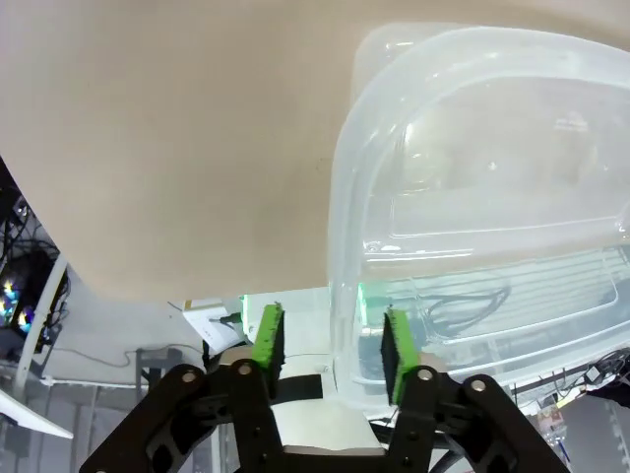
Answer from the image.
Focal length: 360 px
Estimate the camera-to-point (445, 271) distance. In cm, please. roughly 27.2 cm
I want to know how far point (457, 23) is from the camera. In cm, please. roughly 13.8 cm
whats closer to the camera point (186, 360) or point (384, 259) point (384, 259)
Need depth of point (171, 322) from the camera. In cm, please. roughly 193.0 cm
